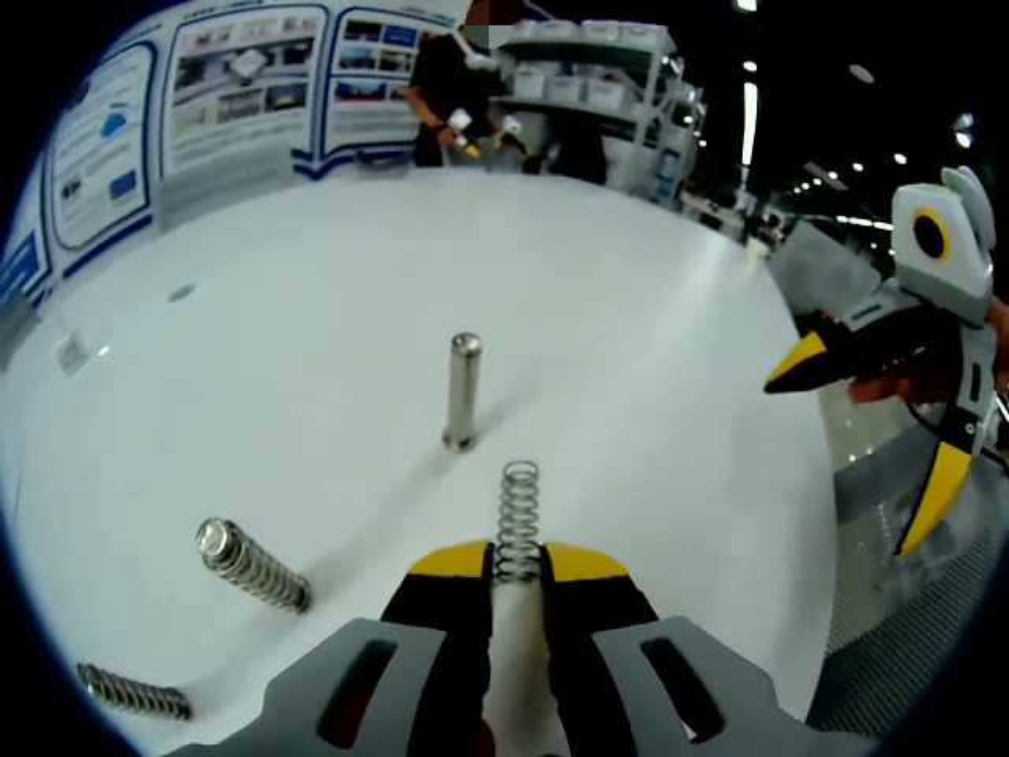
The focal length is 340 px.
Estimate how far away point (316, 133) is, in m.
1.320
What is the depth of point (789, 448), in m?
0.190
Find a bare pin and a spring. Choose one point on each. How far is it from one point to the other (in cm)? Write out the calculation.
Bare pin: at (461, 391), depth ≈ 13.2 cm
Spring: at (517, 511), depth ≈ 13.6 cm
Difference in the image plane ≈ 5.6 cm
Depth difference = 13.6 - 13.2 = 0.4 cm
Straight-line distance = √(difference in the image plane² + depth difference²) = √(5.6² + 0.4²) = 5.6 cm
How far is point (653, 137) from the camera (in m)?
2.026
